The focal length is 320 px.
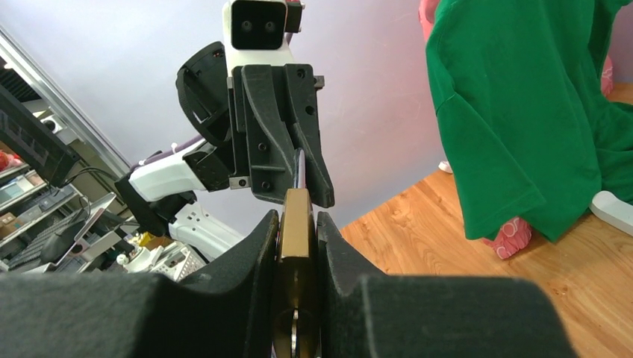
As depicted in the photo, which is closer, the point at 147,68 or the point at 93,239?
the point at 147,68

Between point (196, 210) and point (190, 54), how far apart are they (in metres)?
0.359

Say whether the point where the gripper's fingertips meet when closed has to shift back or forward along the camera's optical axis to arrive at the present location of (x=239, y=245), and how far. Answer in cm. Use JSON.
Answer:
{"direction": "back", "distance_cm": 4.9}

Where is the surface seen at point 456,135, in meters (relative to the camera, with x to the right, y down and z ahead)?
(0.166, -0.048, 0.371)

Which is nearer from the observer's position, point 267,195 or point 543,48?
point 267,195

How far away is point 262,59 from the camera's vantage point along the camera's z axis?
25.9cm

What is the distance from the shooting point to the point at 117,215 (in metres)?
0.772

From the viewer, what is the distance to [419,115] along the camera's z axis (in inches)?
30.89

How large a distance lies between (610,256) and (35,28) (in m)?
1.060

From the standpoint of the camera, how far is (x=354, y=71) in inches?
28.93

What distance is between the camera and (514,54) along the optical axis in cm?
39.1

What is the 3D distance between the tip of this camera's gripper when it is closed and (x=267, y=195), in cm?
9.8

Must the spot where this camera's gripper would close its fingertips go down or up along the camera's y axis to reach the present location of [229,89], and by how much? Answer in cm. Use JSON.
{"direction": "up", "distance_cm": 8.7}

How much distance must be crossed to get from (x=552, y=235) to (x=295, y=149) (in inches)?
17.21

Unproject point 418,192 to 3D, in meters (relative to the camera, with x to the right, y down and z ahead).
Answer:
(0.247, 0.035, 0.755)

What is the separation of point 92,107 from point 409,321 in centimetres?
86.6

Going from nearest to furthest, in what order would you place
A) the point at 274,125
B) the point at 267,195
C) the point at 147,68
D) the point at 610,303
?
1. the point at 274,125
2. the point at 267,195
3. the point at 610,303
4. the point at 147,68

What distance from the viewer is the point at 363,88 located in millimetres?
750

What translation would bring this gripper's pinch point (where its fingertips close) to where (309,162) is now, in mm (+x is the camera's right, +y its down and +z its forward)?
(3, -28, 53)

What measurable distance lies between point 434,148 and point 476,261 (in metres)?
0.371

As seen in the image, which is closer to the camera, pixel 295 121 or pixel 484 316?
pixel 484 316

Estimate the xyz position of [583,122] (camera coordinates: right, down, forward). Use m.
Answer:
(0.383, -0.077, 0.451)

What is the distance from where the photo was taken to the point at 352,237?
2.483 feet

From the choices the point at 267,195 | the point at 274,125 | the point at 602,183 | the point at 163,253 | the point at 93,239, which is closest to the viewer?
the point at 274,125

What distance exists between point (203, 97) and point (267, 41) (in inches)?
3.74

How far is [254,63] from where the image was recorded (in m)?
0.257

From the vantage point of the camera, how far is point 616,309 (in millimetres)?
359
